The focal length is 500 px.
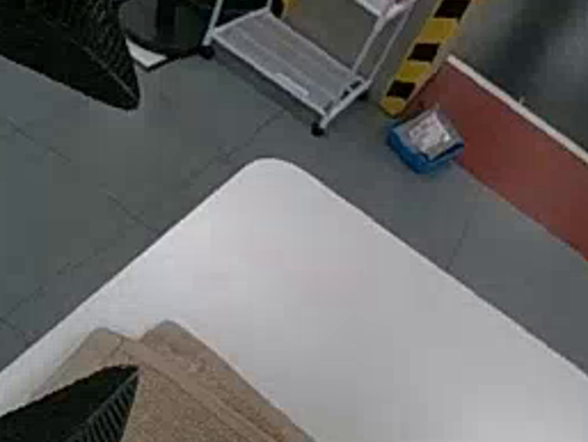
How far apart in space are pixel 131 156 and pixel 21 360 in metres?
1.29

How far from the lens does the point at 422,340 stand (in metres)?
0.38

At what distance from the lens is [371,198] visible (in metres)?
1.77

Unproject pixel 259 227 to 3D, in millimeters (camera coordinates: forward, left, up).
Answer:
(391, 26, -6)

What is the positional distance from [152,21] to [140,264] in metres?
1.77

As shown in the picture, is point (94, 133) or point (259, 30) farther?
point (259, 30)

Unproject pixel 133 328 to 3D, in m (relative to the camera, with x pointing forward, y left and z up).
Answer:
(0.308, 0.097, -0.066)

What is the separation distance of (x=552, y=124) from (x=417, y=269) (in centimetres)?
284.7

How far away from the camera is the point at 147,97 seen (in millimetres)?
1680

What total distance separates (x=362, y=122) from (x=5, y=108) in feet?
4.07

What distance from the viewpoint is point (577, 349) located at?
166.4cm

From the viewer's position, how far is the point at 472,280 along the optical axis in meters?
1.69

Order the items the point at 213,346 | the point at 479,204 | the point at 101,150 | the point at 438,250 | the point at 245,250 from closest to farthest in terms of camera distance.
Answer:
the point at 213,346 → the point at 245,250 → the point at 101,150 → the point at 438,250 → the point at 479,204

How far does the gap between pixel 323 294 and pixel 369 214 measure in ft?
4.48

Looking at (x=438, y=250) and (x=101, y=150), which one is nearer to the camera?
(x=101, y=150)

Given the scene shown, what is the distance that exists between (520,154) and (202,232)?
93.39 inches

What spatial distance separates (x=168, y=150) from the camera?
5.142ft

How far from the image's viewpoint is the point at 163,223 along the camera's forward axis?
139.2 cm

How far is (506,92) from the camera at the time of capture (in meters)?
2.83

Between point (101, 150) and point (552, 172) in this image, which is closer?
point (101, 150)

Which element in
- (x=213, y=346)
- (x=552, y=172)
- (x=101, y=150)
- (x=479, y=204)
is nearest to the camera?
(x=213, y=346)

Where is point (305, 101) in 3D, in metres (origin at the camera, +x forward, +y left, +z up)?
(1.847, -0.046, 0.438)

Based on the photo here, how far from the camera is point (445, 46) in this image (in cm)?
206.3
